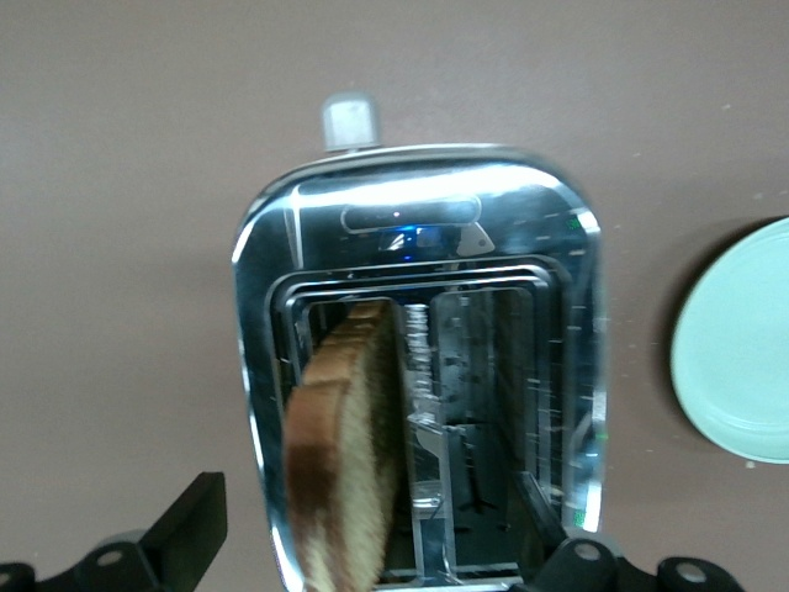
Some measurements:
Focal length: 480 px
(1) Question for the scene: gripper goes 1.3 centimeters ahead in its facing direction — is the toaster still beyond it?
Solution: yes
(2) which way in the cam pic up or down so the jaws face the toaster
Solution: up
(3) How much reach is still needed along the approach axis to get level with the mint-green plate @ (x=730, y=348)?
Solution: approximately 21.0 centimeters
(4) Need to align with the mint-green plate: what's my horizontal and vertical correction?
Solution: right: 27.1 centimeters; up: 0.7 centimeters
